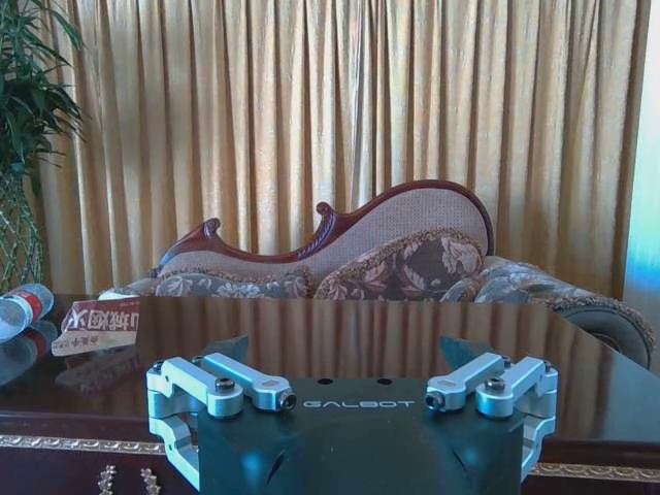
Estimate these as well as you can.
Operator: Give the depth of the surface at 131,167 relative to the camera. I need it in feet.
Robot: 8.4 feet
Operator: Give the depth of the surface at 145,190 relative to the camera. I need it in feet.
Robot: 8.5 feet
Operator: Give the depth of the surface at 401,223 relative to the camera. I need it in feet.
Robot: 6.2 feet
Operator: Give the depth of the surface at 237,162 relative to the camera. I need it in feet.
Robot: 8.2 feet
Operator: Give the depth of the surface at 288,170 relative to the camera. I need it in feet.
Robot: 8.2 feet
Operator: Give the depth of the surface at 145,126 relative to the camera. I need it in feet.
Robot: 8.2 feet
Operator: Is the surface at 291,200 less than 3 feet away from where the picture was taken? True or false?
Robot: false
